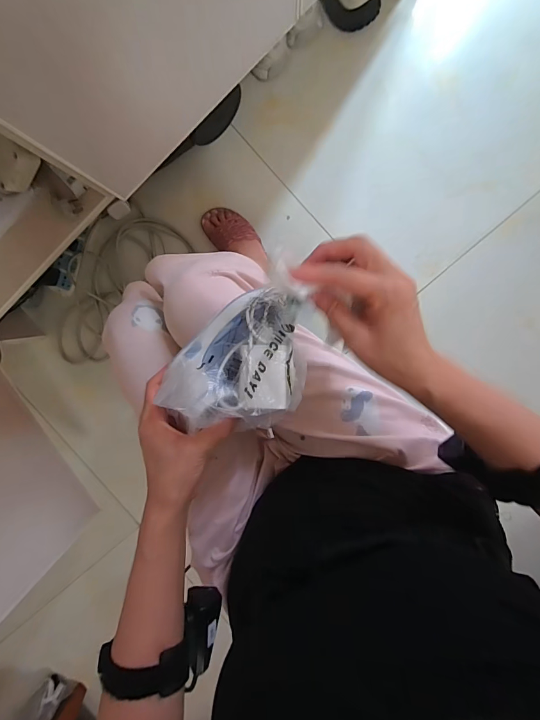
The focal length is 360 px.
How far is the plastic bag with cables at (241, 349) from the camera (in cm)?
30.7
